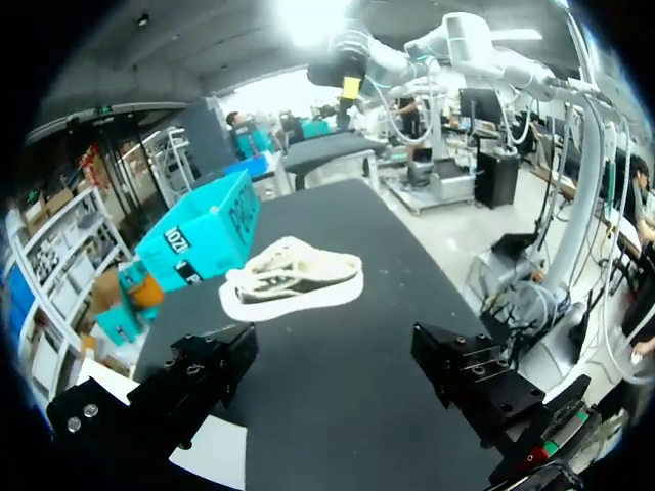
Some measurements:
The width across the shoe works out to 125mm.
The shoe sits 309mm from the camera.
